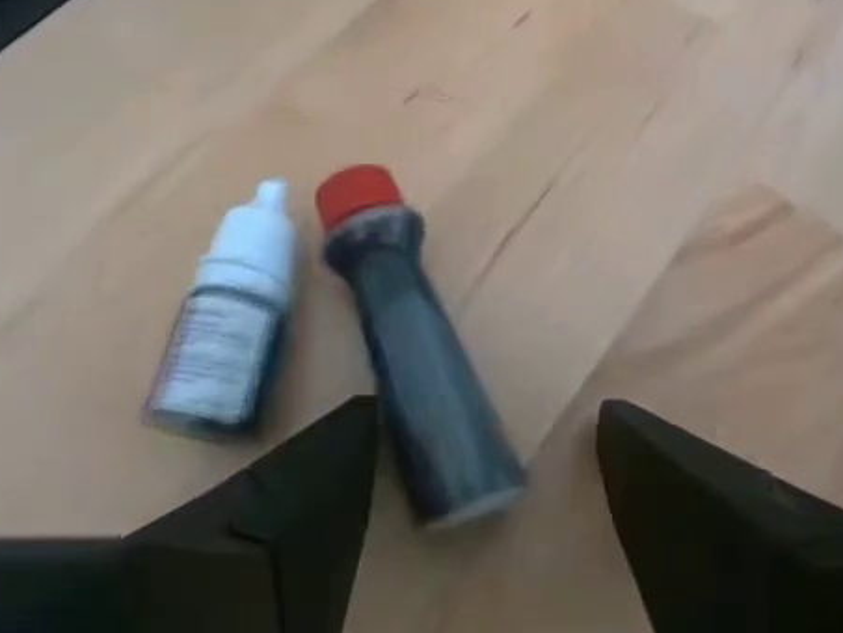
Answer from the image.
If I drag the white dropper bottle at (x=226, y=332) straight away from the red cap at (x=358, y=194), which way does it move in the image, left or right? left
After a quarter turn to the left, which edge would the white dropper bottle at (x=226, y=332) be closer to, the top or bottom? bottom
